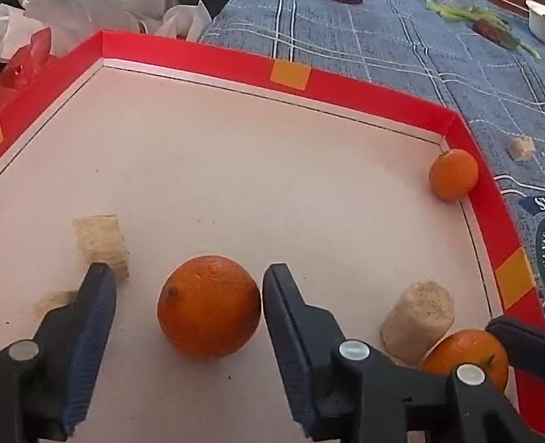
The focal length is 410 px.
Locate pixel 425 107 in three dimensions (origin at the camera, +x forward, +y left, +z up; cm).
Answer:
(26.1, -10.9, 7.4)

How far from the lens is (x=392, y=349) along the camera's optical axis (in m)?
0.151

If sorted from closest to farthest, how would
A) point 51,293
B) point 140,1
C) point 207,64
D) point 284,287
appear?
point 284,287 < point 51,293 < point 207,64 < point 140,1

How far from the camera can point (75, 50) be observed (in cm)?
21.2

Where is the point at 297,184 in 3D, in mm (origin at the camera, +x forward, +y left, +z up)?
(209, -13, 18)

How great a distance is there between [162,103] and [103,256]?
128mm

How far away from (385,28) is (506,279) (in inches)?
13.97

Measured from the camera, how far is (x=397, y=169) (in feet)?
0.784

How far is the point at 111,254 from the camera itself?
0.449ft

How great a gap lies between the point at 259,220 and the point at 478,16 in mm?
567

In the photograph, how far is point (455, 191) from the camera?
21.9 cm

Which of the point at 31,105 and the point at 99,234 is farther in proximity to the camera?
the point at 31,105

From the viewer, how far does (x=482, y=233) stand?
0.209 meters

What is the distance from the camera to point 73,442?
0.337 ft

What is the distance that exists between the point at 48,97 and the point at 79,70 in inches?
1.47

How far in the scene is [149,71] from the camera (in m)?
0.251

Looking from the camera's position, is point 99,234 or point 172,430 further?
point 99,234

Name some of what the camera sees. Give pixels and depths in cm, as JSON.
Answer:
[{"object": "red-rimmed tray", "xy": [299, 82], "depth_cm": 25.8}]
